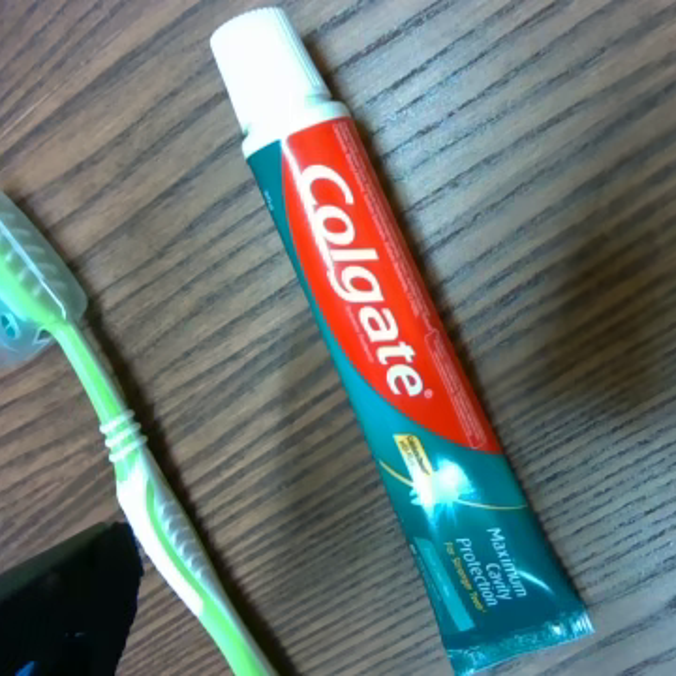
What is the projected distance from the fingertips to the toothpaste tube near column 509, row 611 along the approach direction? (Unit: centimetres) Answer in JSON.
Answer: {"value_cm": 2.5}
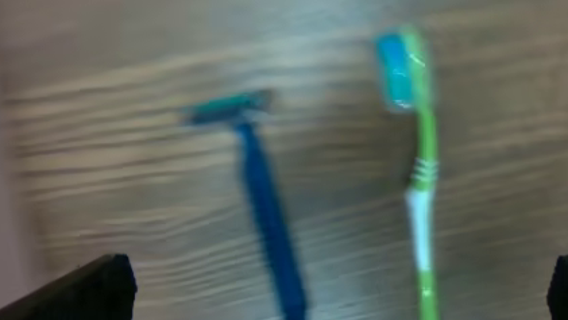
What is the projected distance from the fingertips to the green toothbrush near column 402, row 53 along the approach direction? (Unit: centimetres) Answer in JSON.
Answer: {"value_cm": 11.6}
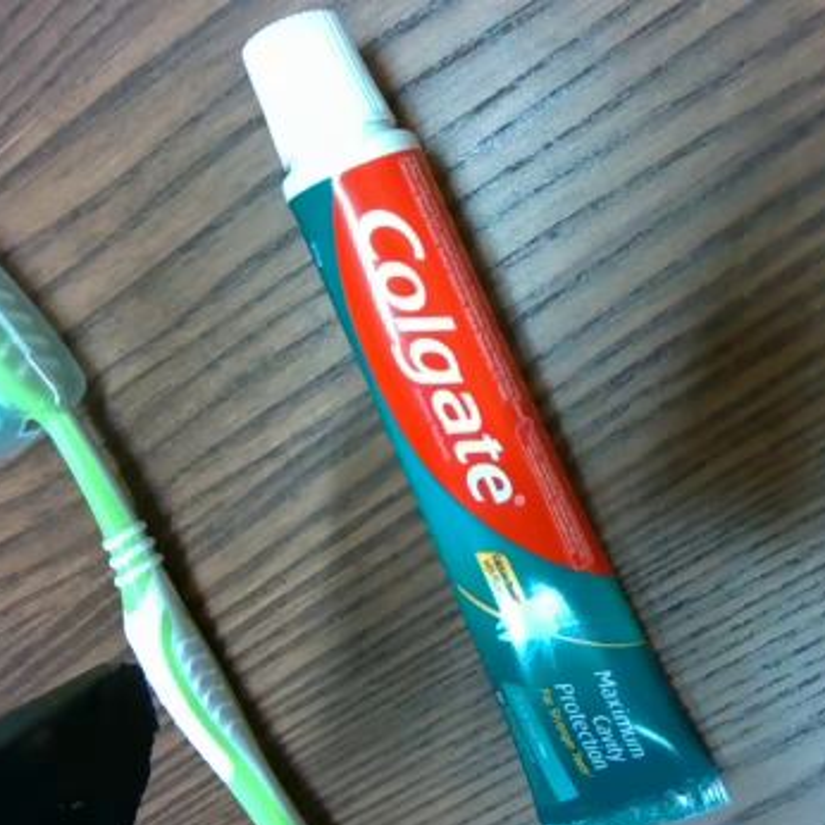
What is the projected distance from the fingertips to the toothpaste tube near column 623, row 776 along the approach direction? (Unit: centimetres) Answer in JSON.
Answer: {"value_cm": 2.5}
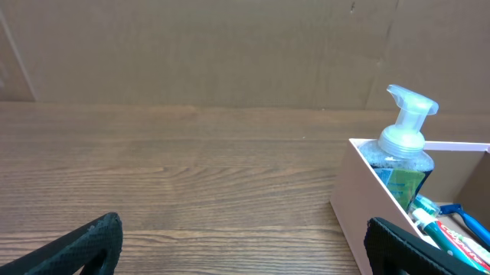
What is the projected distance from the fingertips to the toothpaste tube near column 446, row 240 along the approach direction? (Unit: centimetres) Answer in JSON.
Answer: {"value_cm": 13.1}
